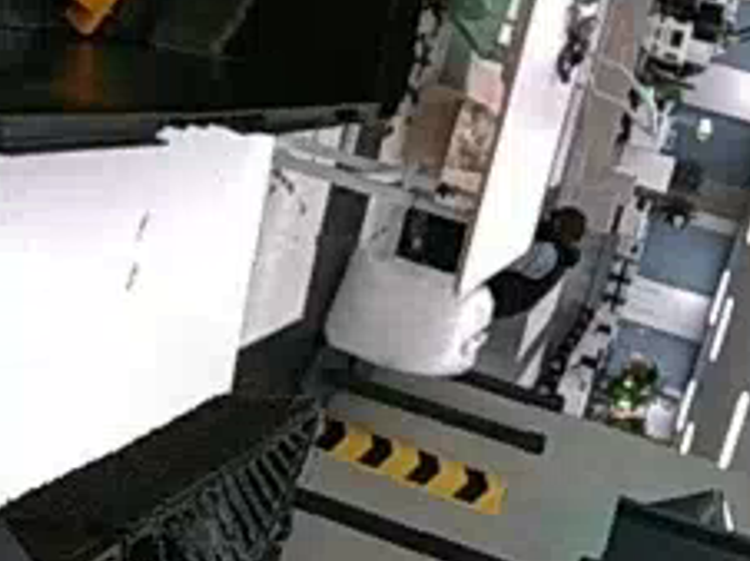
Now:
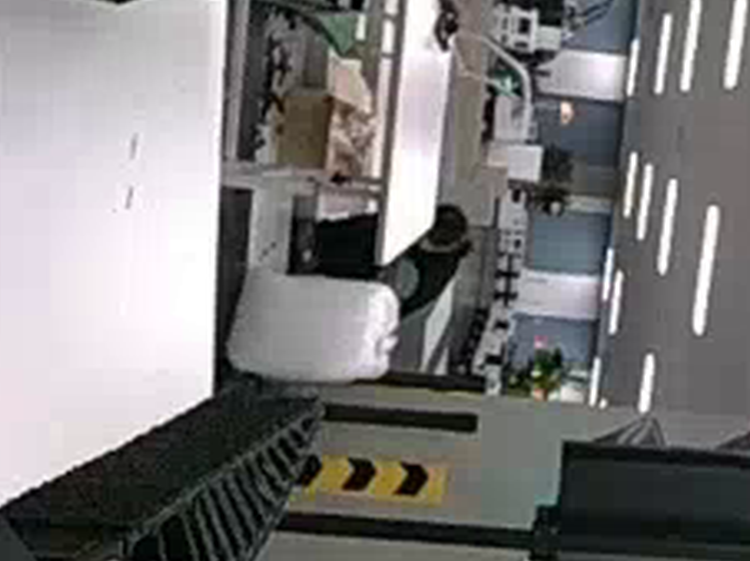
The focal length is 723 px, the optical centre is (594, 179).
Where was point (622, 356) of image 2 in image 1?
[717, 387]
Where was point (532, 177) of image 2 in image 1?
[660, 187]
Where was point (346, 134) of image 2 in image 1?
[472, 132]
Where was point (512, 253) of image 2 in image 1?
[628, 259]
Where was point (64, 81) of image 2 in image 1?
[59, 172]
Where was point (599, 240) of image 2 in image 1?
[717, 261]
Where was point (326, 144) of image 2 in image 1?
[449, 142]
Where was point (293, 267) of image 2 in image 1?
[402, 251]
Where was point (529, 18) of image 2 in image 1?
[683, 30]
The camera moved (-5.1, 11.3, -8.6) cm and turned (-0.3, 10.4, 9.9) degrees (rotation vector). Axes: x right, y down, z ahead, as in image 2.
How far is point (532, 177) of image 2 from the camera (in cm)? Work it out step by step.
Same point in image 1: (660, 187)
Lens distortion: small
Without the rotation = (660, 187) rotated by (0.3, -10.4, -9.9) degrees = (529, 183)
Shift in y = 183 − 177 = 6 px, too small to triangulate
Depth ≈ 1076.4 cm
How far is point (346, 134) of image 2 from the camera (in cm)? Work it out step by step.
Same point in image 1: (472, 132)
Lens distortion: small
Without the rotation = (472, 132) rotated by (0.3, -10.4, -9.9) degrees = (325, 160)
Shift in y = 160 − 134 = 26 px
Pixels from centre = 160 − 179 = -19 px
Depth = (focal length × move down − pixels from centre × move ahead) ÷ shift = (723 × 11.3 − (-19) × (-8.6)) ÷ 26 = (8169.9 − 163.4) ÷ 26 = 8006.5 ÷ 26 = 307.9 cm
